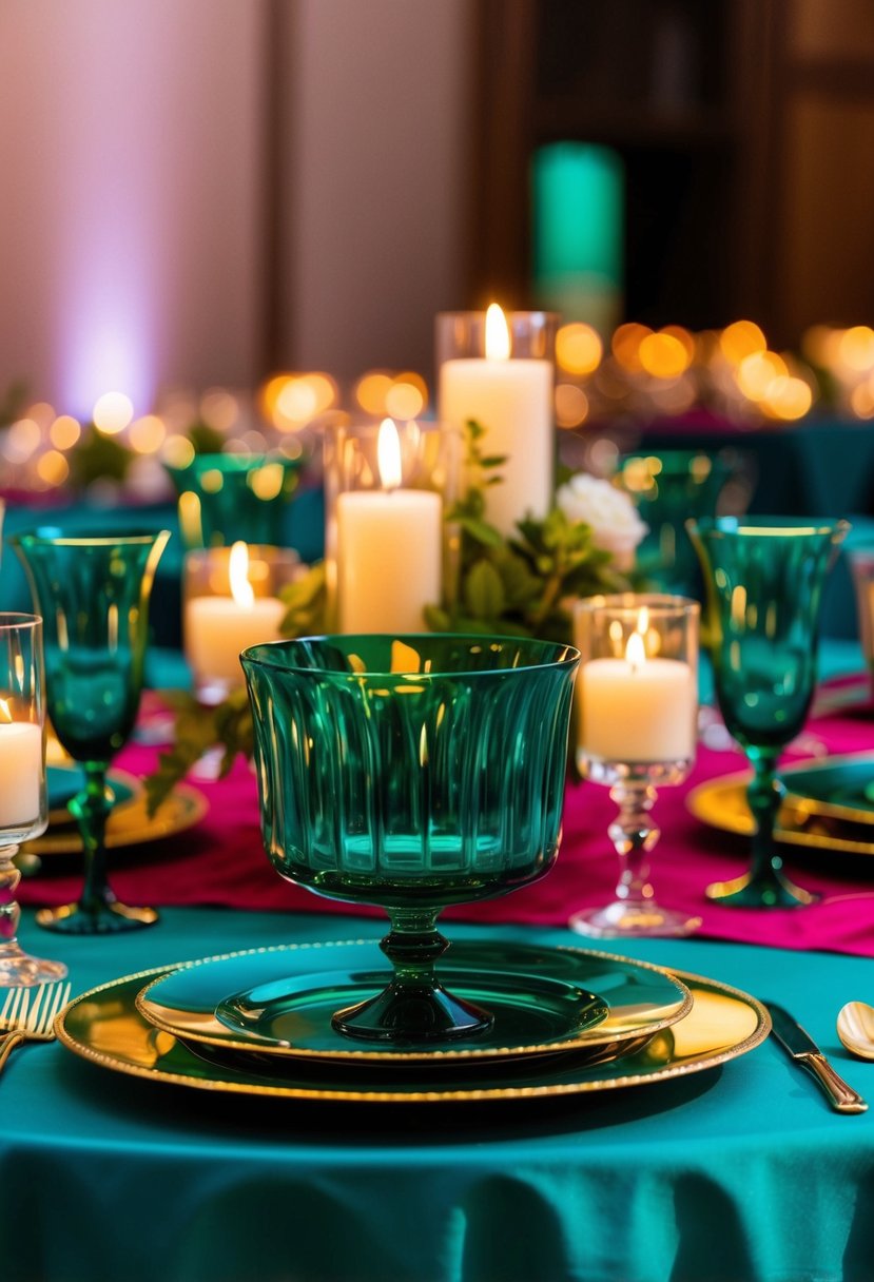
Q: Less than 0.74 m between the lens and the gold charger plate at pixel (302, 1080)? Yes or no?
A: no
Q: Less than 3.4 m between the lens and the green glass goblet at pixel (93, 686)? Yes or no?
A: yes
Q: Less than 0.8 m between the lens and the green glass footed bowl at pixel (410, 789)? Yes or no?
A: no
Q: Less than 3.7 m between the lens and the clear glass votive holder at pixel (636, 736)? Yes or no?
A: yes
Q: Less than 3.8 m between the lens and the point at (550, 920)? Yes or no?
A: yes
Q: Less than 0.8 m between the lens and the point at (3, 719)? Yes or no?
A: no
